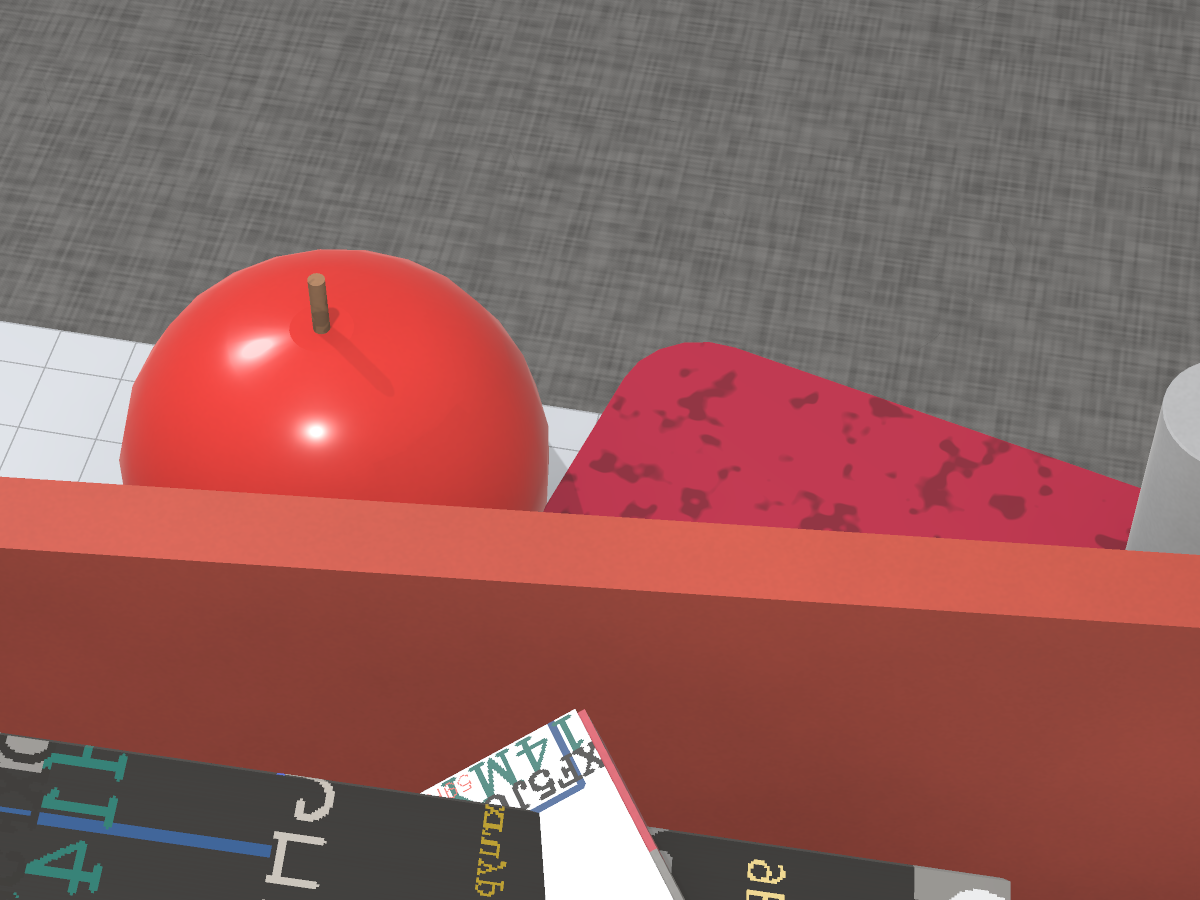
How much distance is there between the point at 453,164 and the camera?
1.742 metres

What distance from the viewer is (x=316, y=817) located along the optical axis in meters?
0.319

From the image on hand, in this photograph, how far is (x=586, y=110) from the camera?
1.775 meters

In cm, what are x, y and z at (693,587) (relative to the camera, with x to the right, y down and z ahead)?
(1.2, 1.7, 34.2)

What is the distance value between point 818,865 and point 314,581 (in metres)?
0.074

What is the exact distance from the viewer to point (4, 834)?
12.28 inches

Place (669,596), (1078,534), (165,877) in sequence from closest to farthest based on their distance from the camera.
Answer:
1. (165,877)
2. (669,596)
3. (1078,534)

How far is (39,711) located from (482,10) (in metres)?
1.501

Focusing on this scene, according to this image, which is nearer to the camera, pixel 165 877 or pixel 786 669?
pixel 165 877

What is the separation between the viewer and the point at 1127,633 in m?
0.340

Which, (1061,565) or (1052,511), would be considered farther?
(1052,511)

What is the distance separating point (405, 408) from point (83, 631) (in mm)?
57

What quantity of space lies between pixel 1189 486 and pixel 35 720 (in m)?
0.171

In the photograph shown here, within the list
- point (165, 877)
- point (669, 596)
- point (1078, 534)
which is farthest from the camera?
point (1078, 534)

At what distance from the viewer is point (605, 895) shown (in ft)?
1.032

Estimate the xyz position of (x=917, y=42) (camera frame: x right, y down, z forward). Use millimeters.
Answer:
(214, -275, 1818)

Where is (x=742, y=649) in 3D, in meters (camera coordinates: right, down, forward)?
(0.018, 0.026, 0.349)

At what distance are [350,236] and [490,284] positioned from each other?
9.8 centimetres

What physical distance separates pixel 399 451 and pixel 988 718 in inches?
3.59

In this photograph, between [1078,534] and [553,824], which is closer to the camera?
[553,824]

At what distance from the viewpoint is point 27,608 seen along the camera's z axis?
0.355m

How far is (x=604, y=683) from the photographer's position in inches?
14.09

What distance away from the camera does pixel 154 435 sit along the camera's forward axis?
391 millimetres
